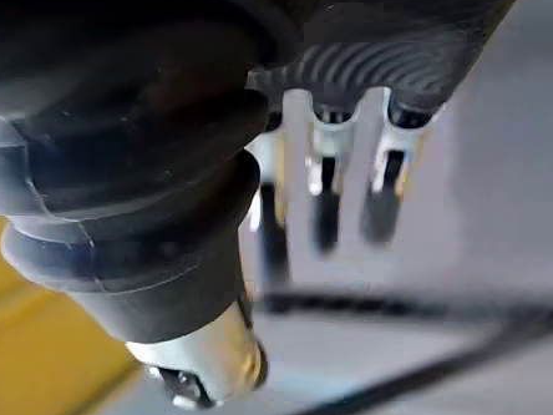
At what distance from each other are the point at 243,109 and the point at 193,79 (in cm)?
1.3

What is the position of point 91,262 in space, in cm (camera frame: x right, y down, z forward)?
(-3.7, 1.1, 7.4)

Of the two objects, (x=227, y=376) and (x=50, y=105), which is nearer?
(x=50, y=105)

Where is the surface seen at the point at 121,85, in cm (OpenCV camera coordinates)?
(-2.2, -1.7, 5.5)

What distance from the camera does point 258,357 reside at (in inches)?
5.20

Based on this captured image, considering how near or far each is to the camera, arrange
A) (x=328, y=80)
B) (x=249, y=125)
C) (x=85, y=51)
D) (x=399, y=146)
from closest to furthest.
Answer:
(x=85, y=51)
(x=249, y=125)
(x=328, y=80)
(x=399, y=146)

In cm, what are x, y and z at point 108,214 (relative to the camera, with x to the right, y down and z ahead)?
(-3.0, 0.1, 6.7)

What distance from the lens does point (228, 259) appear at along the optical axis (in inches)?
3.59

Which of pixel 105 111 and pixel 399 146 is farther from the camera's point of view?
pixel 399 146

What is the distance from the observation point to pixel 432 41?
0.267 ft

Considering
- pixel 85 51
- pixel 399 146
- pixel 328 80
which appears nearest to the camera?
pixel 85 51

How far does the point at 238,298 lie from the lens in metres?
0.106

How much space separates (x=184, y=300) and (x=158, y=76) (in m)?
0.055

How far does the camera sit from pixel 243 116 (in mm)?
71

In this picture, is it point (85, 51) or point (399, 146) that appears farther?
point (399, 146)

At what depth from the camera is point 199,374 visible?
10.9cm

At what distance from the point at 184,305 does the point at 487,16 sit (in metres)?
0.092

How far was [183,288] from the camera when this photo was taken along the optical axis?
89 mm

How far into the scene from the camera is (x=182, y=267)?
3.14 inches

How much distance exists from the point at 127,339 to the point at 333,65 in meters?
0.086

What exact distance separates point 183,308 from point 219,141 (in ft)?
0.156

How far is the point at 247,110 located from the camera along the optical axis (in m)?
0.071

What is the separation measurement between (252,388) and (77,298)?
2.94 inches
